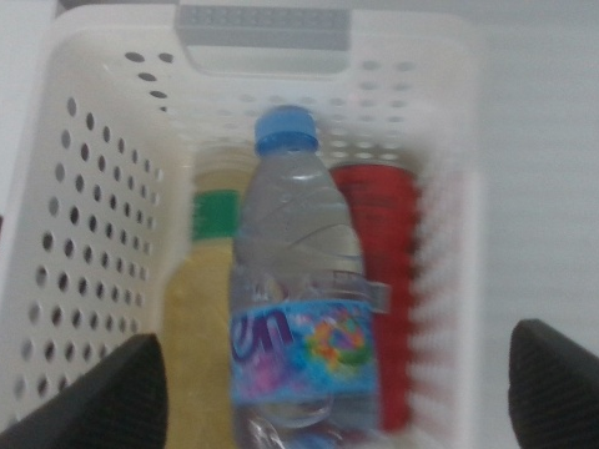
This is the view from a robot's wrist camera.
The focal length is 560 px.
Quick one: depth of the spot at x=16, y=65? 407 millimetres.
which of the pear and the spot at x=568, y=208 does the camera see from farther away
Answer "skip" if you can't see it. skip
Check whether the distance from the camera to the yellow-liquid bottle exceeds 400 millimetres. Write 1 for yes and 0 for no. Answer "skip" if you can't see it. 0
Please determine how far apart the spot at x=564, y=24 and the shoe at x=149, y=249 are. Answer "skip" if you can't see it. skip
